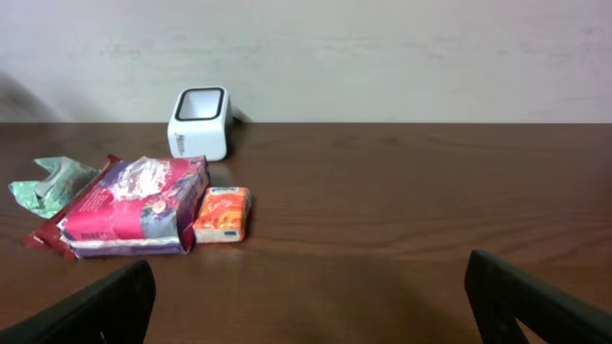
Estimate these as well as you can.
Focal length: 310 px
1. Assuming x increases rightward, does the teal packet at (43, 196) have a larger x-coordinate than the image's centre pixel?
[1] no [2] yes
1
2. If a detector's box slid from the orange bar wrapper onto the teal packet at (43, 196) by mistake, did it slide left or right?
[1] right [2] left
2
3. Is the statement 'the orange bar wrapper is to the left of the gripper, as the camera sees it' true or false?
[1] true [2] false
1
